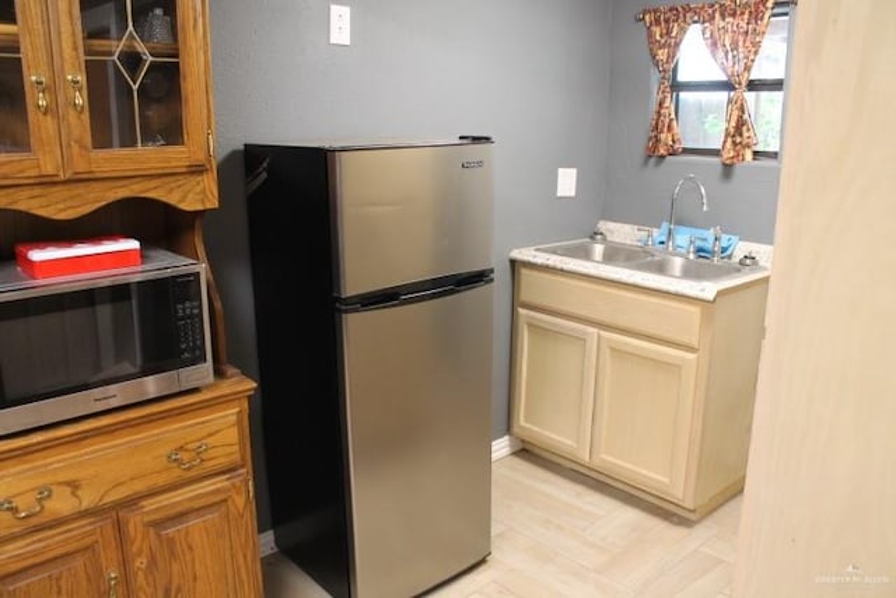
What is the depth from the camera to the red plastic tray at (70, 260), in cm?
160.3
